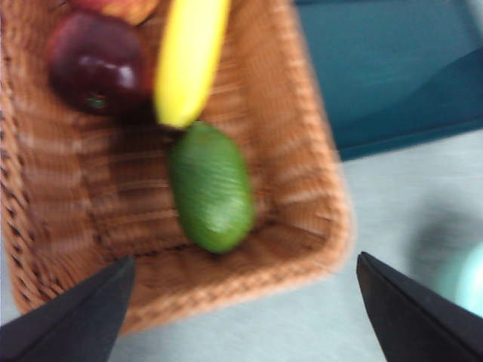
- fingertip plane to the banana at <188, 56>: 145 millimeters.
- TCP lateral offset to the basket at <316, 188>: Right: 46 millimeters.
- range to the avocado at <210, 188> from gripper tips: 93 millimeters.
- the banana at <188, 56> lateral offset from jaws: Left: 41 millimeters.
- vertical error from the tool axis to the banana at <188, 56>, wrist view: Up: 69 millimeters.
